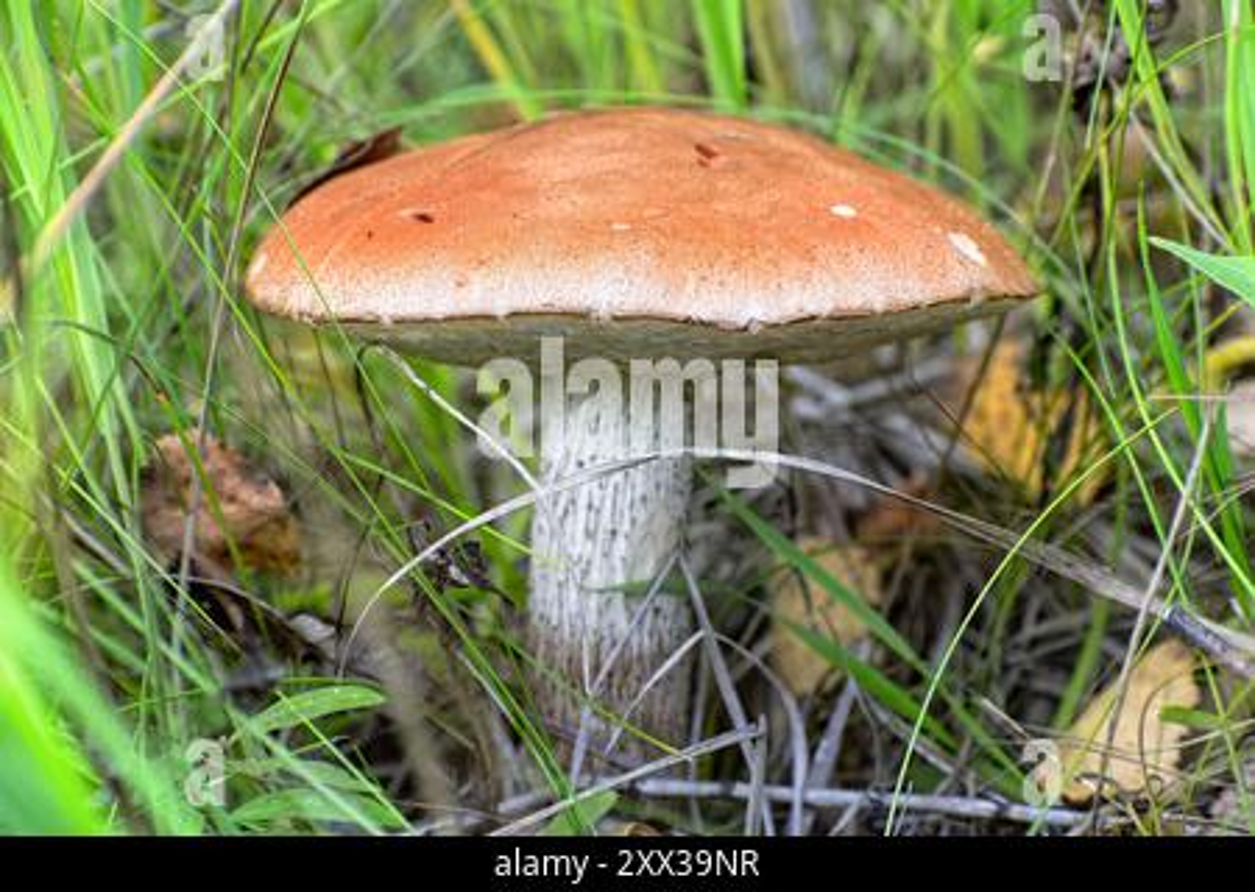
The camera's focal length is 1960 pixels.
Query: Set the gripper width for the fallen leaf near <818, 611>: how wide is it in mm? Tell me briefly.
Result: Best guess: 23 millimetres.
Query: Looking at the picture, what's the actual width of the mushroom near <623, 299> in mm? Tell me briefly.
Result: Just about 122 millimetres.
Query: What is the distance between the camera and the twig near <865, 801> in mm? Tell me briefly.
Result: That's 363 millimetres.
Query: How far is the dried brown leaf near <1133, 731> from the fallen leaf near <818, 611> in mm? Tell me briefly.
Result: 73 millimetres or so.
